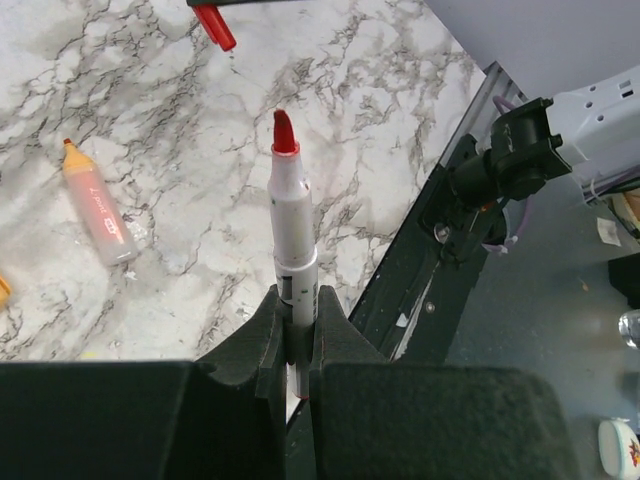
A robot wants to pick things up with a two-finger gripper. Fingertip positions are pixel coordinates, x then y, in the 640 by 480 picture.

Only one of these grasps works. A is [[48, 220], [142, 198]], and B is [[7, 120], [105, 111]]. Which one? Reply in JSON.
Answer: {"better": "A", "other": "misses"}

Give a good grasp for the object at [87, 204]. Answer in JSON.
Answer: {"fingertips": [[62, 210], [125, 193]]}

